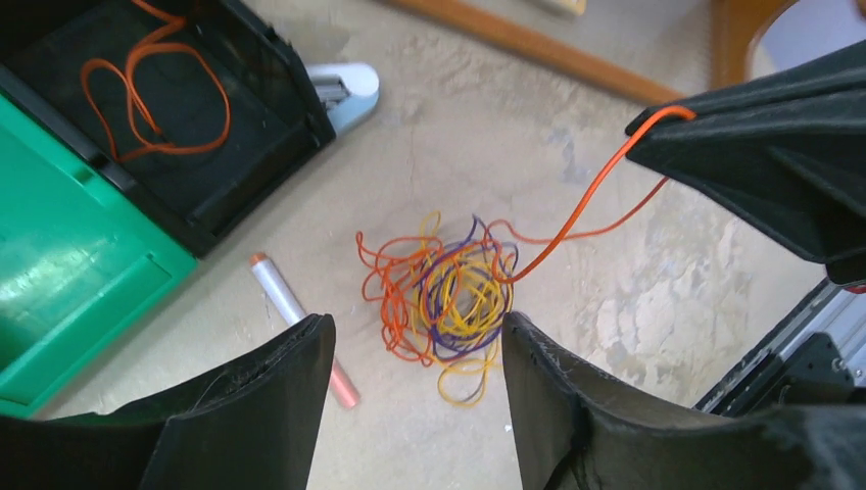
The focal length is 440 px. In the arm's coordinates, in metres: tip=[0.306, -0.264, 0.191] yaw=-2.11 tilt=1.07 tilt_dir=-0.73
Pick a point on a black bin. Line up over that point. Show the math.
Black bin: at (70, 26)
Going straight down, the gripper lands at: (345, 332)
Error right in the image ≈ -0.187 m
Error up in the image ≈ 0.191 m
Image right, in the arm's axes = (cos(yaw), sin(yaw)) = (cos(-2.11), sin(-2.11)) = (-0.513, -0.858)
Image up, in the arm's axes = (-sin(yaw), cos(yaw)) = (0.858, -0.513)
Move = error right · image right + error up · image up = -0.187 · (-0.513, -0.858) + 0.191 · (0.858, -0.513) = (0.260, 0.062) m
Goal = tip + move = (0.306, -0.264) + (0.260, 0.062) = (0.566, -0.202) m
Distance to move = √(0.260² + 0.062²) = 0.267 m
Lined up to begin with (within 0.02 m)? 0.267 ≥ 0.02, so no
